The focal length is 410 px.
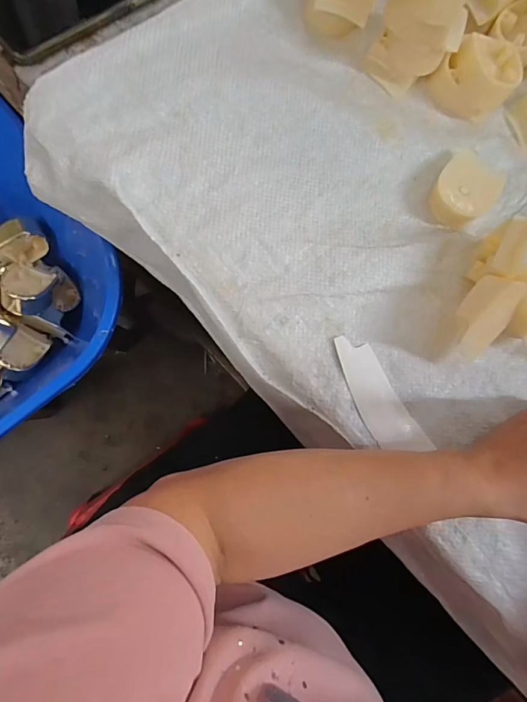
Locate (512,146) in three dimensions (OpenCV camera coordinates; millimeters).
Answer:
(223, -183, 368)

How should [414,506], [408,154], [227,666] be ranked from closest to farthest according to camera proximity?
[227,666]
[414,506]
[408,154]

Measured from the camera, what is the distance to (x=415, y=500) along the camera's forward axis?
0.239 meters

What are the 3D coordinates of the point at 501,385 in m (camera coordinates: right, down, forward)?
(0.193, 0.028, 0.334)

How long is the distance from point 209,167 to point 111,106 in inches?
3.41

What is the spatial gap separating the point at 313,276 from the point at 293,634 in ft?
0.828

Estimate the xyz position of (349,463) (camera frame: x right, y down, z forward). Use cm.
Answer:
(5.0, 6.6, 24.2)

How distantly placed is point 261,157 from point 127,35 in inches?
5.57

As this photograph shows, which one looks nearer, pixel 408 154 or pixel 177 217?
pixel 177 217

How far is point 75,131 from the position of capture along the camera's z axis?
0.308m

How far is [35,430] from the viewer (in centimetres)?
94.5

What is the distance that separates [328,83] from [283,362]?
240 mm

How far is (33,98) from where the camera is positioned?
31.2 cm

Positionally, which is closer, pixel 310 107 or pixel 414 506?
pixel 414 506

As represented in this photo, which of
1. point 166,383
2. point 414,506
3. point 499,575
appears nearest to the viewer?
point 414,506

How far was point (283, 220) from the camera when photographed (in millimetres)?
327

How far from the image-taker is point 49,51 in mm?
316

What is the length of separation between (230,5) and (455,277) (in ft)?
0.975

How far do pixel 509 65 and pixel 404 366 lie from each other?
269 millimetres

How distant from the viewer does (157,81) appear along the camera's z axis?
321 mm

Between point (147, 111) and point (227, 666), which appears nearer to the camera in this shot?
point (227, 666)

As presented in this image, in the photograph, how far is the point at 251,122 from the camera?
33.4 centimetres

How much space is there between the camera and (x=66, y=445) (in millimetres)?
963
